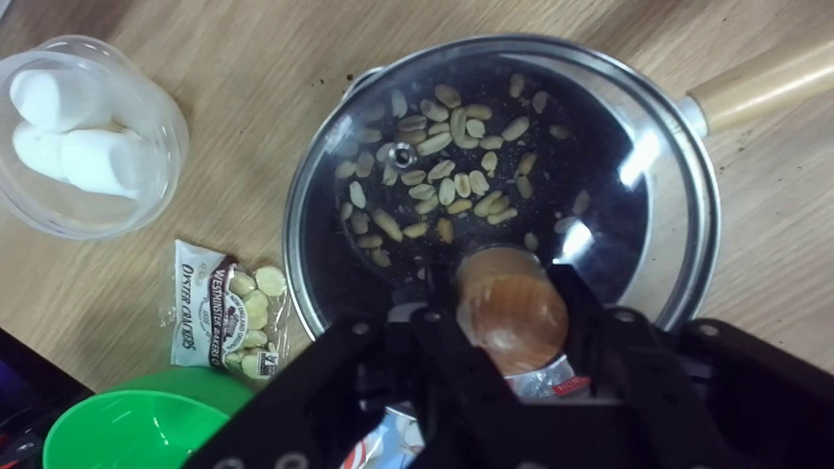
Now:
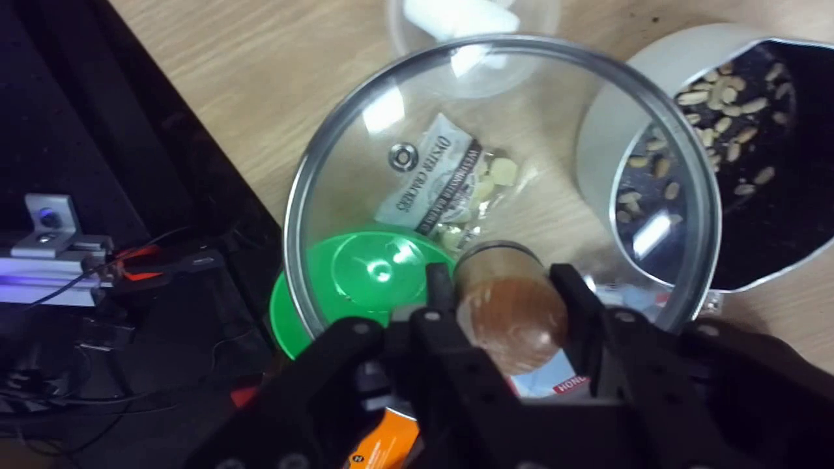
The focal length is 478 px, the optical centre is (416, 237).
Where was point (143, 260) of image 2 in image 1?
out of view
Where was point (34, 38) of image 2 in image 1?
out of view
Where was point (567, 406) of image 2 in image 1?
on the gripper
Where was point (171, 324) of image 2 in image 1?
out of view
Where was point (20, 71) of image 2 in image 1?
out of view
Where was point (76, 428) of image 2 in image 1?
out of view
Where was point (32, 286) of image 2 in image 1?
out of view
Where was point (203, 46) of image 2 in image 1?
out of view
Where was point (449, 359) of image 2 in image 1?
on the gripper
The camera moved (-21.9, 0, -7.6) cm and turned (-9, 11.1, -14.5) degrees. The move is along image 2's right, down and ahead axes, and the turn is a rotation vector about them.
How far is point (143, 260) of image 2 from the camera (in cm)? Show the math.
In image 1: out of view, so can't triangulate
Depth by eye ≈ 41.6 cm
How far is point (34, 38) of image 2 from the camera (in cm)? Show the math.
In image 1: out of view, so can't triangulate
Depth by eye ≈ 33.9 cm
